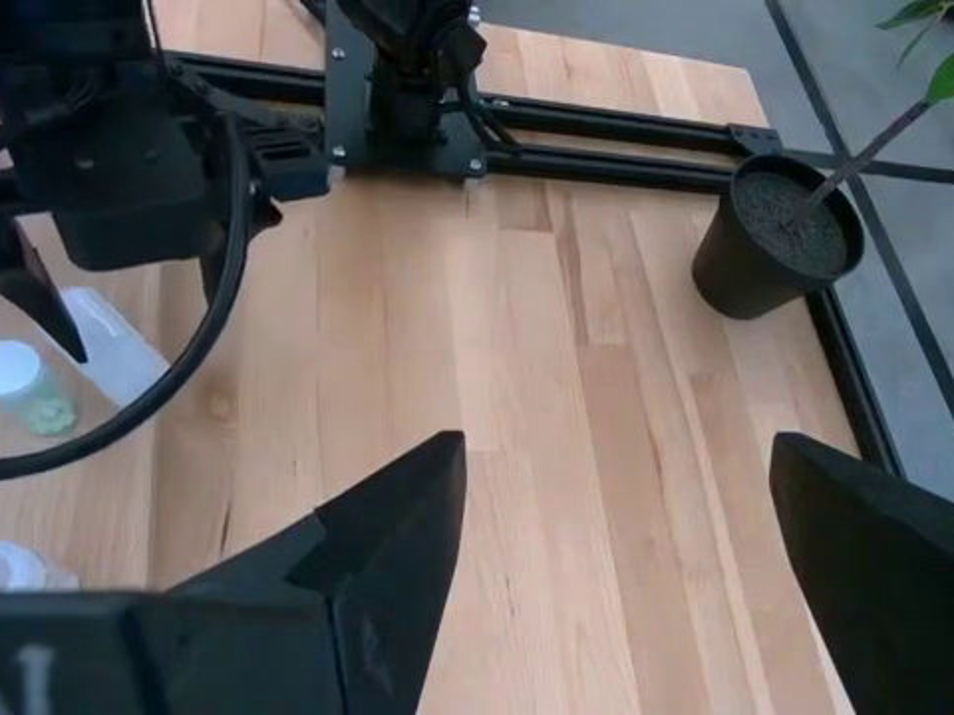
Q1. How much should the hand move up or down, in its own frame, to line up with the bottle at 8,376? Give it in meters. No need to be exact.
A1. 0.05m down

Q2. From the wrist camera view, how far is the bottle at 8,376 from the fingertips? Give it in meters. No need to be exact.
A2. 0.30m

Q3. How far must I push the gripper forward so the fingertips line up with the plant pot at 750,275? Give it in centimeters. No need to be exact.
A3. 40cm

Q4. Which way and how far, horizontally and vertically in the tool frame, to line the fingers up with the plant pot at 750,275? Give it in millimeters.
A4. 140mm to the right and 62mm down

